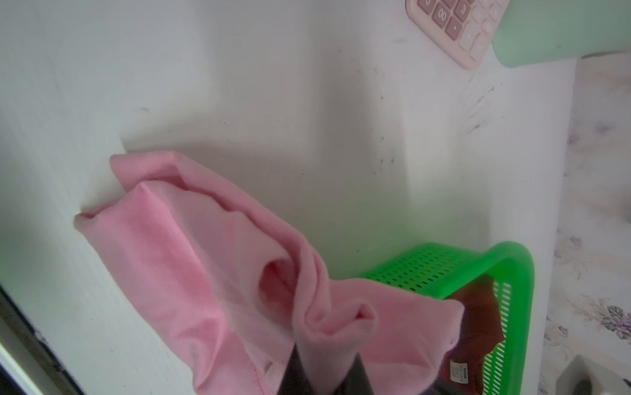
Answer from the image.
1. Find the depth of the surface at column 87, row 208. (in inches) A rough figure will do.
7 inches.
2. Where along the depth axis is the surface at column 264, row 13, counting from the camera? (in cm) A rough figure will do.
19 centimeters.
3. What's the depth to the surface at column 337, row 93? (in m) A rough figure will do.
0.23 meters.
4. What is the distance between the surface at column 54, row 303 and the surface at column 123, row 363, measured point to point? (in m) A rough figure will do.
0.06 meters.
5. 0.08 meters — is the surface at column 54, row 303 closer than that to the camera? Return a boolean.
False
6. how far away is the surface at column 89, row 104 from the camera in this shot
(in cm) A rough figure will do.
16 centimeters.
